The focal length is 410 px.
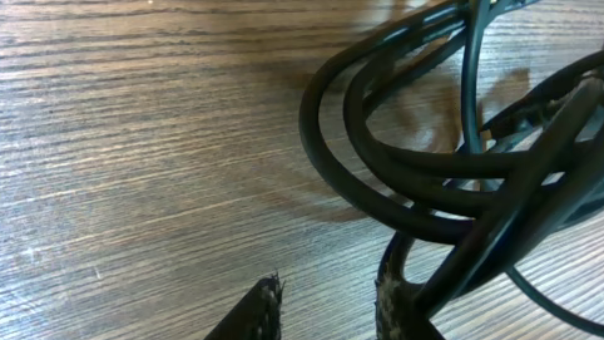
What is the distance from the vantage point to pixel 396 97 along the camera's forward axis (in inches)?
6.27

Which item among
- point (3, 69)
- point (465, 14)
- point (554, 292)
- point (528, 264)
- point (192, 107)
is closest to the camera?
point (3, 69)

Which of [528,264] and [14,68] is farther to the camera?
[528,264]

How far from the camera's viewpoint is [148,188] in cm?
12.9

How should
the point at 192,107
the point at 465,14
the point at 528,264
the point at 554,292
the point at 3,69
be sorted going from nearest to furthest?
the point at 3,69, the point at 192,107, the point at 465,14, the point at 528,264, the point at 554,292

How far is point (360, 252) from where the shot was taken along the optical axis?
0.568 ft

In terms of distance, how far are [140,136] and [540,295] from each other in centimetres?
23.8

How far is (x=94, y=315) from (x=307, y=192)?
7.9 cm

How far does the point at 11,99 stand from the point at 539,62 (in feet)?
0.69

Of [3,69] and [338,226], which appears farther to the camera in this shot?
[338,226]

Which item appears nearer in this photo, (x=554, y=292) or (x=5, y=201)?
(x=5, y=201)

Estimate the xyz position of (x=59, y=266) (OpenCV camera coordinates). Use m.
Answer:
(-0.070, 0.028, 0.124)

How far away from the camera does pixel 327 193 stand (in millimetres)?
158

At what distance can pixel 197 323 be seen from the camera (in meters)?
0.15

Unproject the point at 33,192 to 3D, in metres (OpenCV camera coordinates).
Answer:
(-0.073, 0.006, 0.116)

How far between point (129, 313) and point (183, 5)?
98 millimetres

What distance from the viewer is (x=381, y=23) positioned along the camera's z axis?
147mm

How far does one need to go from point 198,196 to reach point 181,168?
0.01 metres

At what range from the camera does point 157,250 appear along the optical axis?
0.445 ft

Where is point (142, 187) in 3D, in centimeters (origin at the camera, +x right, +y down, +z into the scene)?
(-4.8, 0.5, 12.8)

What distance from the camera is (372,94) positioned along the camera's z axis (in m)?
0.15

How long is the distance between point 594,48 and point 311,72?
0.17 meters

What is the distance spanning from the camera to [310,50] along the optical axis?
0.14 metres
